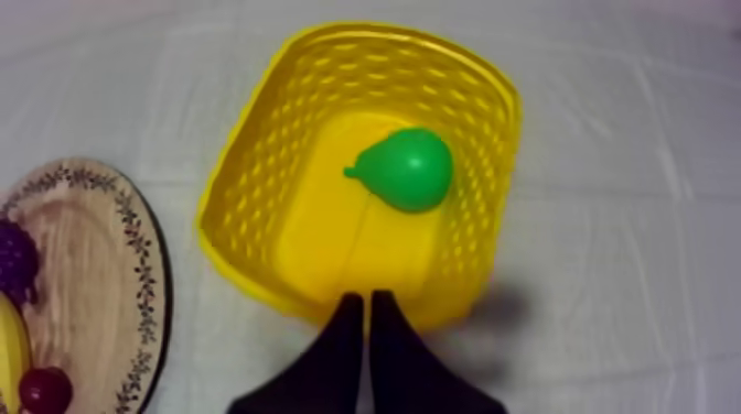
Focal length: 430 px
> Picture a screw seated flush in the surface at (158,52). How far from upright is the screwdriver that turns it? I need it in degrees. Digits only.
0
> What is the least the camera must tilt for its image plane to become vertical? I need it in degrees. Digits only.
70
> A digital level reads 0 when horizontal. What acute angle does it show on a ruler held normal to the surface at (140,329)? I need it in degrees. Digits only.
82
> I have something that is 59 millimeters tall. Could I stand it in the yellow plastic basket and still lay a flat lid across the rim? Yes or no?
yes
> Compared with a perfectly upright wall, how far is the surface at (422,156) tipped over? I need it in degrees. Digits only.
80
